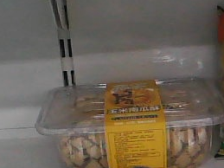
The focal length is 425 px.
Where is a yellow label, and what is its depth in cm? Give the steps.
Location: (134, 126)
Opposite edges: (105, 132), (166, 128)
Apparent span = √((166 - 105)² + (132 - 128)²) = 61 px
Actual span ≈ 7.1 cm
Distance = focal length × actual span / apparent span = 425 × 7.1 / 61 = 49.5 cm
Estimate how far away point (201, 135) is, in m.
0.53
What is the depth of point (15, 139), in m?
0.68
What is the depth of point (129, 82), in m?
0.62
